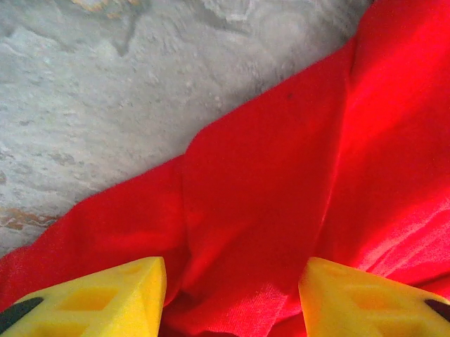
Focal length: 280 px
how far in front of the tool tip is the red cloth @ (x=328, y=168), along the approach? Roughly 12 mm.
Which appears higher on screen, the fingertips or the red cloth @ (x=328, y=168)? The red cloth @ (x=328, y=168).
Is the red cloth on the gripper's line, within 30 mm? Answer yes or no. No
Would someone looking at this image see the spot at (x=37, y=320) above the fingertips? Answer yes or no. No.
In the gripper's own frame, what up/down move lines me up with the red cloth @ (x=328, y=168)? 34 mm up.
